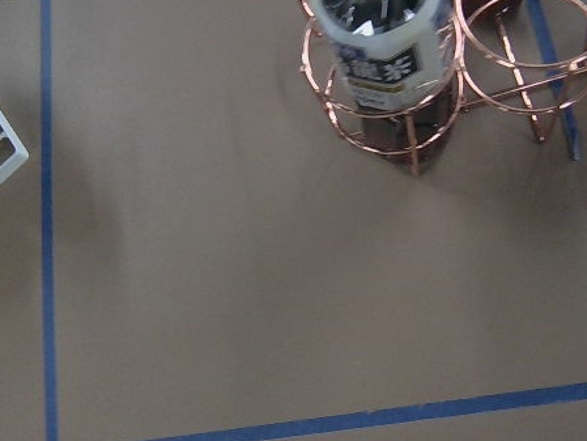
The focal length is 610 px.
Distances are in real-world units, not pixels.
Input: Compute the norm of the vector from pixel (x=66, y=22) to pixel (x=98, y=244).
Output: The direct distance between pixel (x=66, y=22) and pixel (x=98, y=244) works out to 20.8 cm.
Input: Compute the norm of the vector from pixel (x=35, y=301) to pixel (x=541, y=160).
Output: The direct distance between pixel (x=35, y=301) and pixel (x=541, y=160) works out to 39.1 cm.
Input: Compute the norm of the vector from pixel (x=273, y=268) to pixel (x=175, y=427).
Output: The direct distance between pixel (x=273, y=268) and pixel (x=175, y=427) works out to 12.9 cm.
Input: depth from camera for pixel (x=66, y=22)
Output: Along the camera's viewing axis, pixel (x=66, y=22) is 54.6 cm out.
